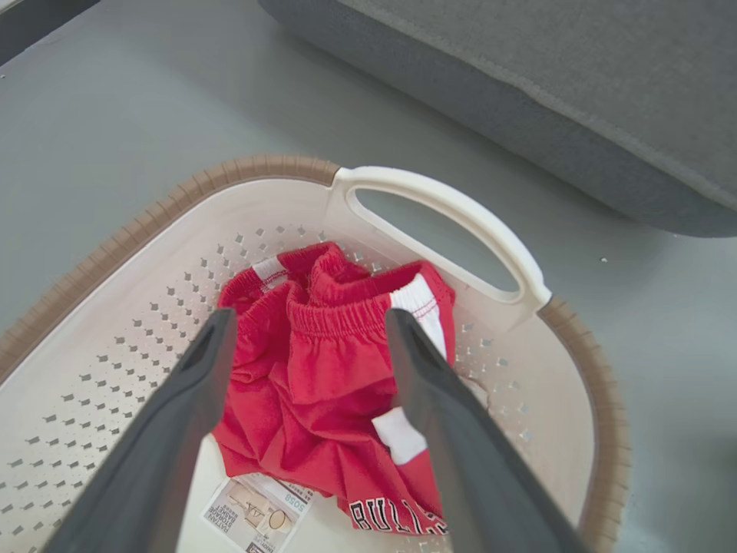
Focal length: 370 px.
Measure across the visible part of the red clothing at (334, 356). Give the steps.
Real size: about 15.1 cm
Endpoints: (327, 496), (340, 248)
Size in the image = sqrt((340 - 327)^2 + (496 - 248)^2) = 248 px
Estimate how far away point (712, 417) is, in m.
0.33
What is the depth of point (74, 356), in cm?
17.9
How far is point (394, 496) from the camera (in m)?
0.21
